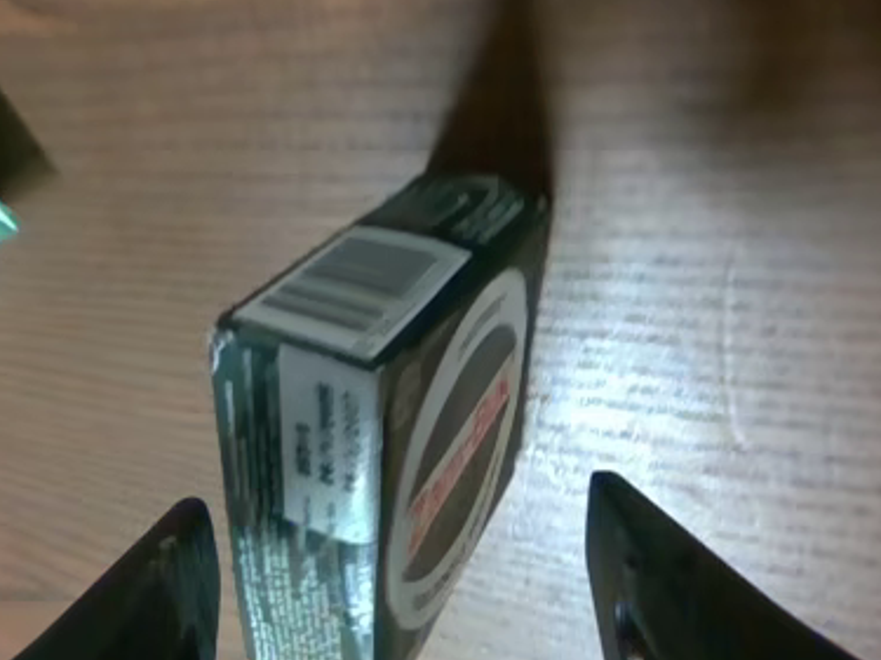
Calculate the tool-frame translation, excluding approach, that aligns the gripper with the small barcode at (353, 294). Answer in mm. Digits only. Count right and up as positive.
[-3, 30]
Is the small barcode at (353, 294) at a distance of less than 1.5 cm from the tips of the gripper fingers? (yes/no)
No.
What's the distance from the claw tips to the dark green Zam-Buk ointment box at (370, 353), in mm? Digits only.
28
